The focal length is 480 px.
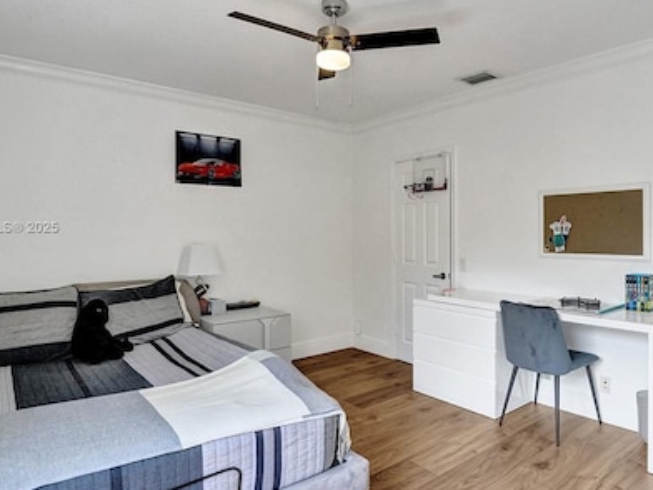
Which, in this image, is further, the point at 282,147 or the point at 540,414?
the point at 282,147

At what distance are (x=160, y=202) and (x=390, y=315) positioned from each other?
7.98 ft

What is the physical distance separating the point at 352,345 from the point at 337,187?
1.76 metres

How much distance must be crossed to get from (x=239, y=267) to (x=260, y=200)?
2.21 ft

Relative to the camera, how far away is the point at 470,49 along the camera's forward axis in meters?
3.08

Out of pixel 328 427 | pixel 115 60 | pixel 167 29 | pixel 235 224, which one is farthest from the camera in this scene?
pixel 235 224

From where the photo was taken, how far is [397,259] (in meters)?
4.91

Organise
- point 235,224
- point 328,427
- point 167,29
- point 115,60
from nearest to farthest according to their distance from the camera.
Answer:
point 328,427, point 167,29, point 115,60, point 235,224

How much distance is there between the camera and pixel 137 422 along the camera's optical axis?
80.5 inches

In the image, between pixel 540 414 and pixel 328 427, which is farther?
pixel 540 414

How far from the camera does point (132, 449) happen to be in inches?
73.2

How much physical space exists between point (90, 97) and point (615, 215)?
3.96 metres

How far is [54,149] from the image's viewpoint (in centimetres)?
378

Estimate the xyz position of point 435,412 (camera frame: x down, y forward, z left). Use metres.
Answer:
(1.22, 3.51, -0.81)

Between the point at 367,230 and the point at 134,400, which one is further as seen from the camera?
the point at 367,230

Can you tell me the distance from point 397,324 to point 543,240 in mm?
1828

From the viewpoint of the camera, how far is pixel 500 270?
3.92 meters

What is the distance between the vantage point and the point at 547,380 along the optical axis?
11.7 feet

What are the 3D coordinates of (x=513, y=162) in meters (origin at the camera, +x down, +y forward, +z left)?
(-0.67, 3.77, -1.53)

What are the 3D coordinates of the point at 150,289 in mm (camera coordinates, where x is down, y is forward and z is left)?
(321, 3783, 1284)

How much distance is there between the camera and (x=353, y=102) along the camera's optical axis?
4.41 metres

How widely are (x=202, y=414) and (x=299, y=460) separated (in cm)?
45

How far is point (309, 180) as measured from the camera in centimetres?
508
